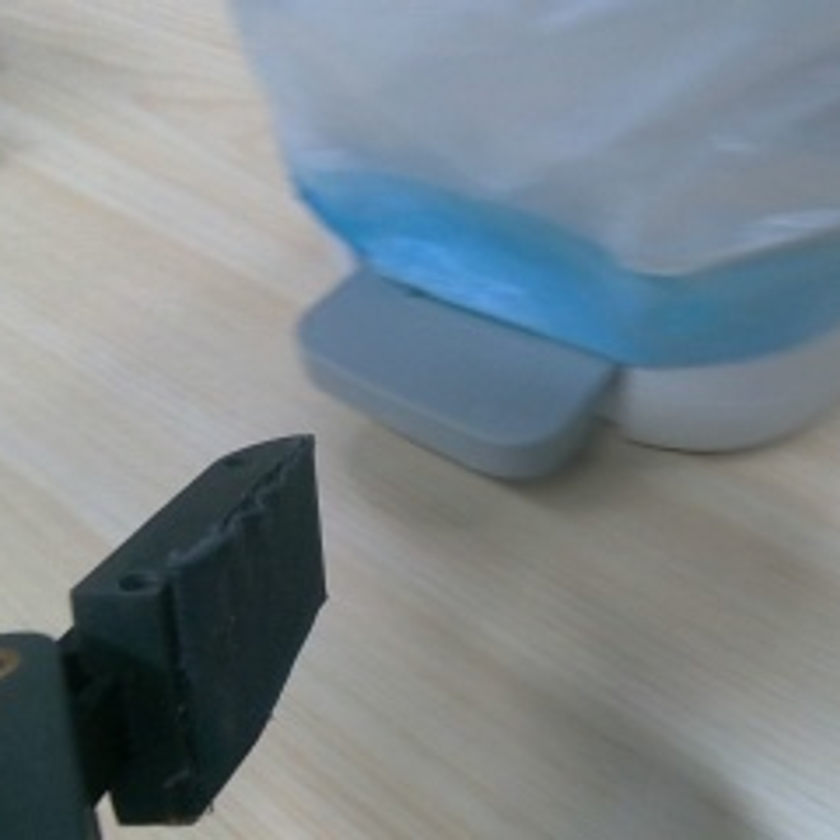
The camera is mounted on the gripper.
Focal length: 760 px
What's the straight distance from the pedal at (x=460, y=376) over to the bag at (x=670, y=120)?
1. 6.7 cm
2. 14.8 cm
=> 1. 6.7 cm
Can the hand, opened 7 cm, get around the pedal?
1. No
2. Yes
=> 2. Yes
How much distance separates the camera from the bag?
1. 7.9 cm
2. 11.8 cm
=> 2. 11.8 cm
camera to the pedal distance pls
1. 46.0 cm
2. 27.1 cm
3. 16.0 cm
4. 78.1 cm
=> 3. 16.0 cm
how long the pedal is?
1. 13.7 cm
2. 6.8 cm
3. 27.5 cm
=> 2. 6.8 cm
